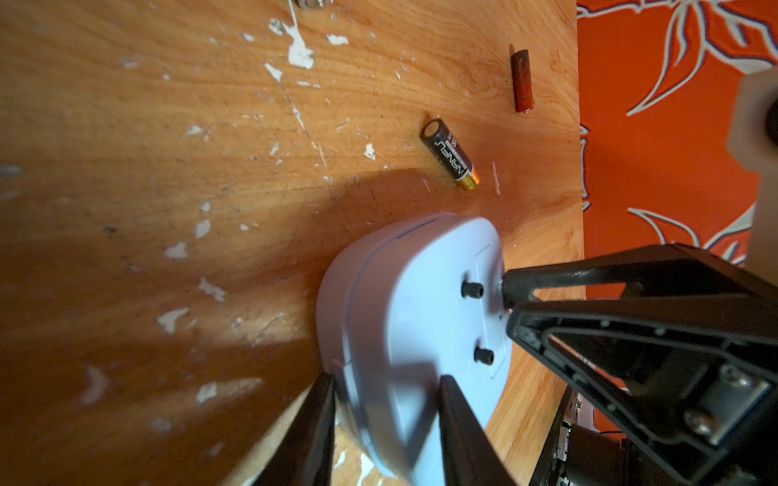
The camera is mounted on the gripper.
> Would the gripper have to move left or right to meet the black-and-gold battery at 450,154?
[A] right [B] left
[A] right
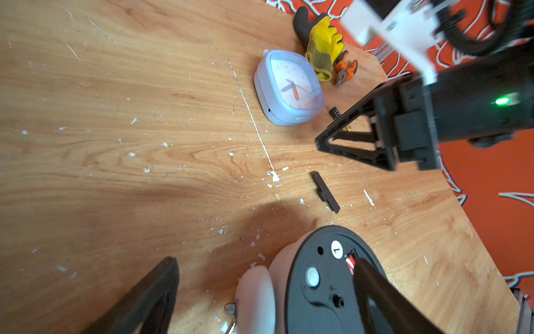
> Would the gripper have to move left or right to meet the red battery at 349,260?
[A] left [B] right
[B] right
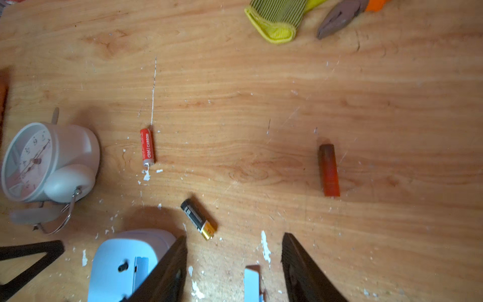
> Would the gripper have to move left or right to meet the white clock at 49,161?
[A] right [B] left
[B] left
